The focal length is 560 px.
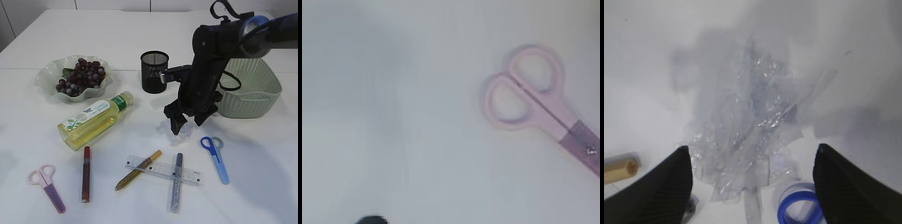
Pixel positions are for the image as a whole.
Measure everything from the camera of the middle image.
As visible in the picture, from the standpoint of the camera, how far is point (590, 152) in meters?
0.323

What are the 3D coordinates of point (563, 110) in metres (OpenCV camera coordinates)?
(0.066, -0.001, 0.325)

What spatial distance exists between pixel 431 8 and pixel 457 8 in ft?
0.050

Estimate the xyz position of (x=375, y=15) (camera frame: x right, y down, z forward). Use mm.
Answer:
(-43, -56, 328)

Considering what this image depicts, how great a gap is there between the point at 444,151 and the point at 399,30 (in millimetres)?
75

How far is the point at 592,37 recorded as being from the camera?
0.328 m

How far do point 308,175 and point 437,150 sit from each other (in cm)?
7.4

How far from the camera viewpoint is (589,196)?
0.326m

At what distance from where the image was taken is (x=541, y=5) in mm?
329

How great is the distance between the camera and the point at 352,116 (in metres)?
0.326

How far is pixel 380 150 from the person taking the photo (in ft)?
1.070

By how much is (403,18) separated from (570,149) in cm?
12.4

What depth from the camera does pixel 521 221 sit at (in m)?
0.325

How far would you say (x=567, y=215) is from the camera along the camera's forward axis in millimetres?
326
